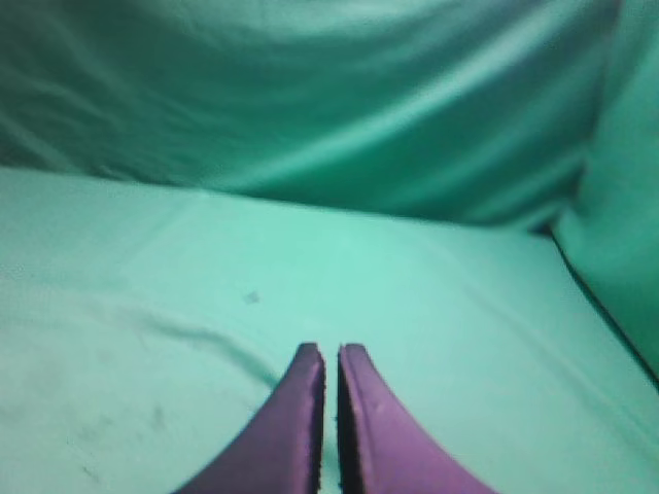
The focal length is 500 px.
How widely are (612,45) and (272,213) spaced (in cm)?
50.2

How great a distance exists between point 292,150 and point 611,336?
0.480 meters

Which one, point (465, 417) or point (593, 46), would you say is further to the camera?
point (593, 46)

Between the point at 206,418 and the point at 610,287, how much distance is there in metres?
0.465

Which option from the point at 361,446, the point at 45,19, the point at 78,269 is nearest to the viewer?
the point at 361,446

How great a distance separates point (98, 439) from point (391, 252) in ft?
1.339

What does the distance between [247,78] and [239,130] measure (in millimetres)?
81

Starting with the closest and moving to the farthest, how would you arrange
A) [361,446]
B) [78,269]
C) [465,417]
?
[361,446], [465,417], [78,269]

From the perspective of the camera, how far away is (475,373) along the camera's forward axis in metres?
0.468

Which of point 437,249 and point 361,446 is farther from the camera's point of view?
point 437,249

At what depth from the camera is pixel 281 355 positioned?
18.57 inches

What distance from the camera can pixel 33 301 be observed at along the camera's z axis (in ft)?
1.714

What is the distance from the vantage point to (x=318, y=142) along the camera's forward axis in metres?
0.752

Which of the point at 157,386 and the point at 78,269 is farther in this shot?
the point at 78,269

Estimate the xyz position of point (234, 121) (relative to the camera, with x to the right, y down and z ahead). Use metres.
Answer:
(-0.145, -0.158, 0.751)

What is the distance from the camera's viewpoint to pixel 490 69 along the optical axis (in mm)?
668

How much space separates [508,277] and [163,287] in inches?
16.27

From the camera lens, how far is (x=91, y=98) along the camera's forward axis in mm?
754

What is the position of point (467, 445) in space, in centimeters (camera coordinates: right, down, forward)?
(10.5, 16.7, 39.2)

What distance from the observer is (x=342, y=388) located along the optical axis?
100mm

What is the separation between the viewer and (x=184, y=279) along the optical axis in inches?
22.87

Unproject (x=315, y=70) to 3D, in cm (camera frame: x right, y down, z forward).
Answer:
(-2.2, -21.6, 69.2)

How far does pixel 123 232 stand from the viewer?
2.212 feet
